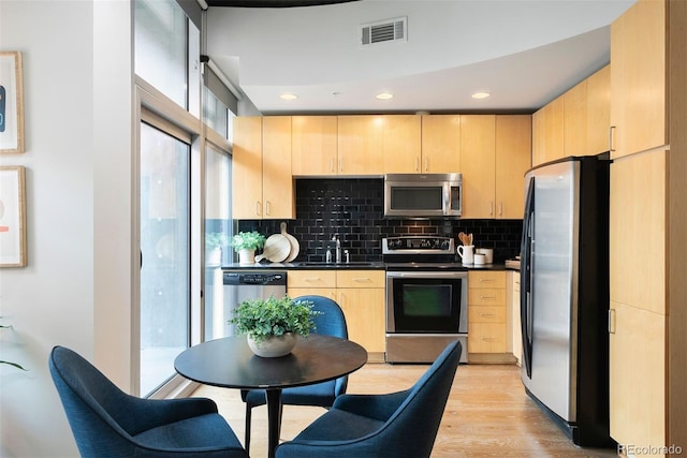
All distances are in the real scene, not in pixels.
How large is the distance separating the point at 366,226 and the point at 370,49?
1.82m

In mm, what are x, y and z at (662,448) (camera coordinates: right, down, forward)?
(1433, 987, 1907)

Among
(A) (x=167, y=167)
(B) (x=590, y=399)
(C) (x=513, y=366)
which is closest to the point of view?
(B) (x=590, y=399)

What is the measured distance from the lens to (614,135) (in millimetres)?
2268

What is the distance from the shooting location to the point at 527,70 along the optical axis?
3.12 metres

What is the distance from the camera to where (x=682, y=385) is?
1.87 m

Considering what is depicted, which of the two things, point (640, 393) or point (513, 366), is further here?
point (513, 366)

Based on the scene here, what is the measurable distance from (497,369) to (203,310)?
8.63 feet

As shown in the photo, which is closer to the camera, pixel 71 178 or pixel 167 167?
pixel 71 178

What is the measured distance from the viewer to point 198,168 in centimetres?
337

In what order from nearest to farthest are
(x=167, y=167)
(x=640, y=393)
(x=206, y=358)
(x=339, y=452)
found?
(x=339, y=452), (x=206, y=358), (x=640, y=393), (x=167, y=167)

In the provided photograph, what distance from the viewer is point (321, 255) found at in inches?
178

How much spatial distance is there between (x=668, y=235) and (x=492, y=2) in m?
1.96

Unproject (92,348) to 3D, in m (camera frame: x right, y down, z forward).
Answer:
(-1.16, 0.55, 1.97)

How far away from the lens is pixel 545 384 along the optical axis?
8.87 ft

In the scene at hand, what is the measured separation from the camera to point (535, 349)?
284cm

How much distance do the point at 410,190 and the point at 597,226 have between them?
1976 millimetres

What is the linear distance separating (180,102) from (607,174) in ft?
9.36

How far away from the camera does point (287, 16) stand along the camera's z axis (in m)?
3.45

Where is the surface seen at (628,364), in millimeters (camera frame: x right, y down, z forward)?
(1444, 685, 2154)

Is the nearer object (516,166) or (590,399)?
(590,399)

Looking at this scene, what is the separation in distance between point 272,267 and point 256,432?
5.35 feet

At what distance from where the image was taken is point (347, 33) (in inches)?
133
